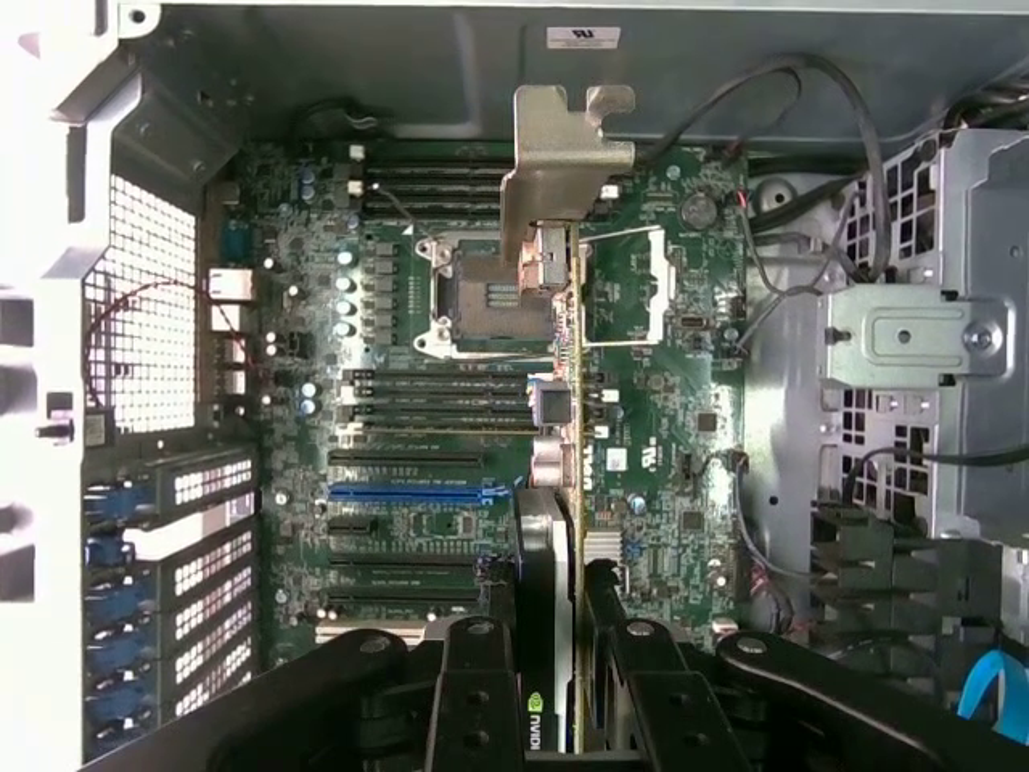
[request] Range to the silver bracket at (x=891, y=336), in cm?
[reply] Looks like 29.3 cm.
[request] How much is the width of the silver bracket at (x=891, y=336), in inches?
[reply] About 1.9 in.
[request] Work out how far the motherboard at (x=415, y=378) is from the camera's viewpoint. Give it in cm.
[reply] Around 37.1 cm.
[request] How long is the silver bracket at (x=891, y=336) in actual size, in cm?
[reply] Looks like 9.1 cm.
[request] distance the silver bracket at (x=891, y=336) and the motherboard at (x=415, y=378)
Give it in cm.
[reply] Straight line: 24.7 cm.
